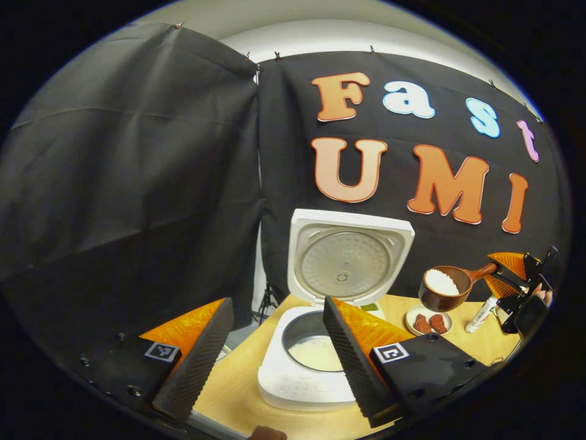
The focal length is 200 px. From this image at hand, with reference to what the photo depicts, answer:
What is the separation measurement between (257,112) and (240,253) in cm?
90.5

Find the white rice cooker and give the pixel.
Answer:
(284, 382)

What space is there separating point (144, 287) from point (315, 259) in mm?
546

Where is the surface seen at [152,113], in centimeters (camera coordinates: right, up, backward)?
(-41.3, 37.1, -39.2)

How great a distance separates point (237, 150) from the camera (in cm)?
84.7

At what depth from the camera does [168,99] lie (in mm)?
425

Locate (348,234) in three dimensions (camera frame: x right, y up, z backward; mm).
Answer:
(106, -30, -357)

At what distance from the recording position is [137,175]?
0.397 meters

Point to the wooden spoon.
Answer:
(445,287)

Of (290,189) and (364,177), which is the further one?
(290,189)

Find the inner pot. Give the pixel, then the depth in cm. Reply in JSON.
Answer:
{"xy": [317, 349], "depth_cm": 38.7}

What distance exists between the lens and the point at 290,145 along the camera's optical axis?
3.132 feet

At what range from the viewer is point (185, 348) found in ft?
0.218

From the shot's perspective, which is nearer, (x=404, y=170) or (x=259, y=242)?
(x=404, y=170)

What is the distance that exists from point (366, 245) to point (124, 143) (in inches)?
25.84

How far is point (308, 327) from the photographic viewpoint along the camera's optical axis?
1.345 ft

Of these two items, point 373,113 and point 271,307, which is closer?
point 373,113

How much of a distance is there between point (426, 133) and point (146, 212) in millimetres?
1049

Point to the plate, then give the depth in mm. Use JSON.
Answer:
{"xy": [428, 314], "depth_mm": 530}

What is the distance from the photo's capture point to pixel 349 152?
79.1 cm

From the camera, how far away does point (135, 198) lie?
16.02 inches
